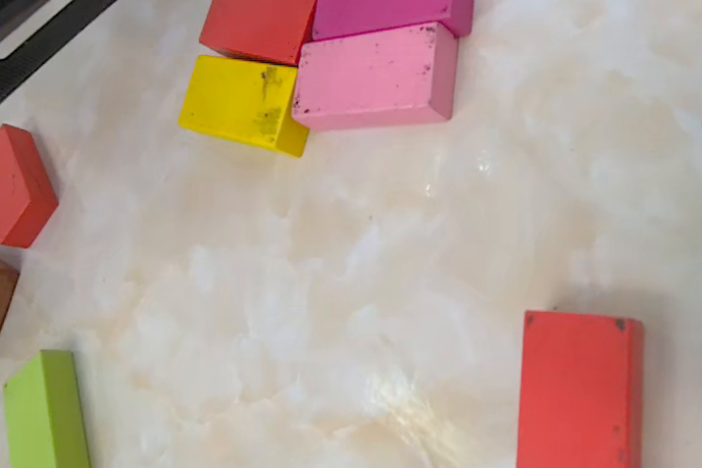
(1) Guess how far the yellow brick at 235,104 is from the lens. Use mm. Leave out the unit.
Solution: 264
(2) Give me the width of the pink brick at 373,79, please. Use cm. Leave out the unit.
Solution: 3.2
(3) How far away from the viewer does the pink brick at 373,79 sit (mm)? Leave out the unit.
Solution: 229
